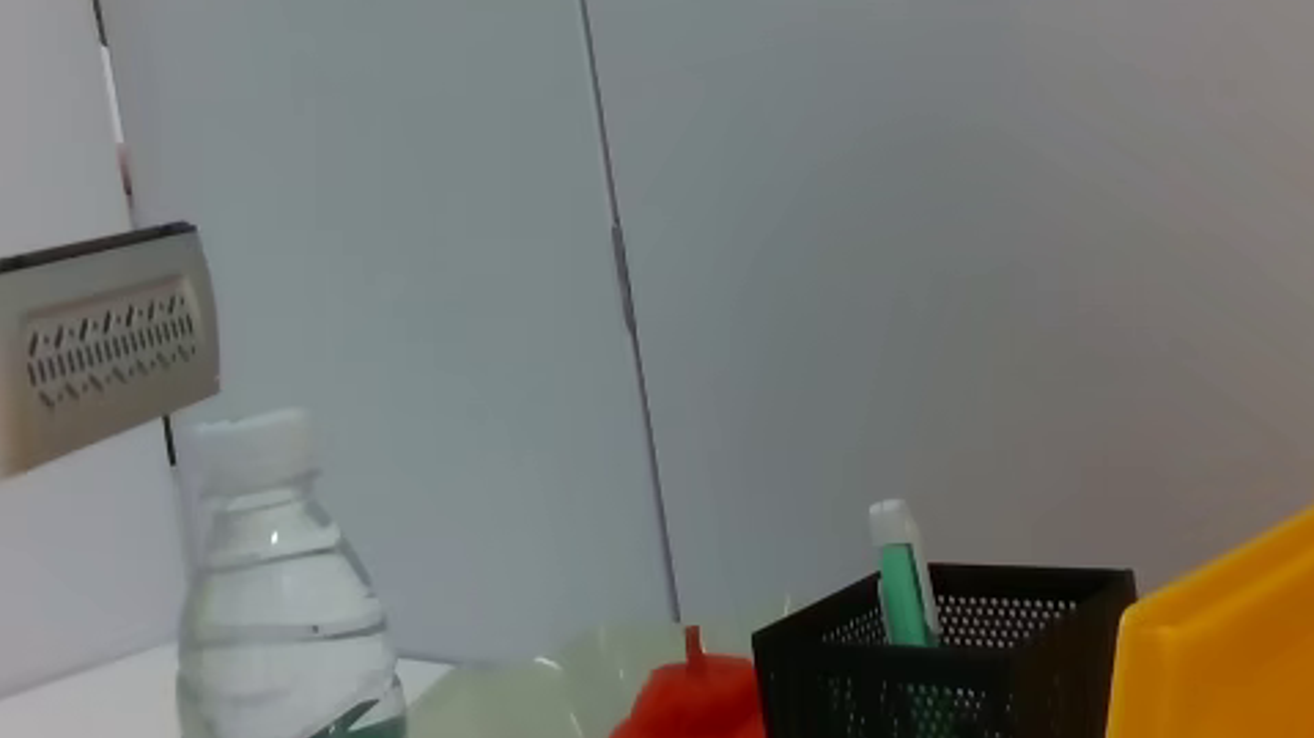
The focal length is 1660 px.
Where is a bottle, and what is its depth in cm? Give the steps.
Location: (292, 698)
Opposite edges: (179, 672), (388, 644)
Span in the image = √((388 - 179)² + (672 - 644)²) = 211 px
Physical span ≈ 5.7 cm
Depth = focal length · physical span / span in the image = 1660 · 5.7 / 211 = 44.8 cm
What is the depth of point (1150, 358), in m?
0.572
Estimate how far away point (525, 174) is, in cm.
77.8
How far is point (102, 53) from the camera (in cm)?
101.8
